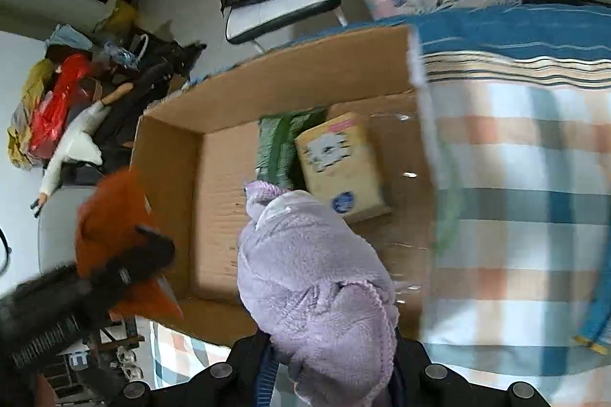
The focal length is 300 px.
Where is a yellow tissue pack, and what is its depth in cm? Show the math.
Location: (340, 166)
Endpoints: (305, 181), (376, 160)
Size in the image = √((376 - 305)² + (181 - 160)²) = 74 px
Real size ≈ 6.7 cm
Distance from the camera = focal length · real size / size in the image = 300 · 6.7 / 74 = 27.2 cm
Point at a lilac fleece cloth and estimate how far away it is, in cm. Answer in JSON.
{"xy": [315, 291], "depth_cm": 8.6}
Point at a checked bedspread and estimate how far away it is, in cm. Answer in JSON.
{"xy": [547, 161], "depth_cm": 22.0}
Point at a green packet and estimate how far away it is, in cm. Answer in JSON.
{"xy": [277, 142], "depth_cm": 28.6}
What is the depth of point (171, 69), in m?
1.365
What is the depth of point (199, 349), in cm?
37.5
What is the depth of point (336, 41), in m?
0.205
